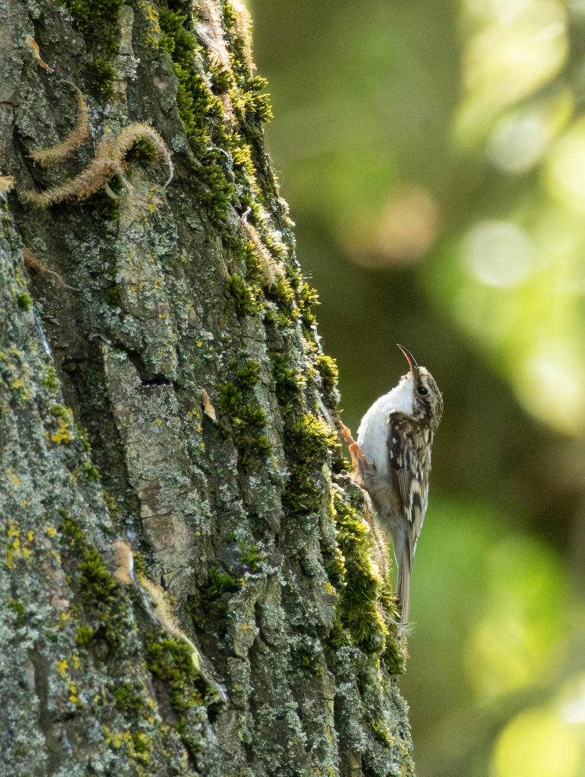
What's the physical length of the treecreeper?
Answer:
4.8 inches
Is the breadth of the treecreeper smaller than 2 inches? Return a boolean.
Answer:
true
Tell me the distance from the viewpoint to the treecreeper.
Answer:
21.6 inches
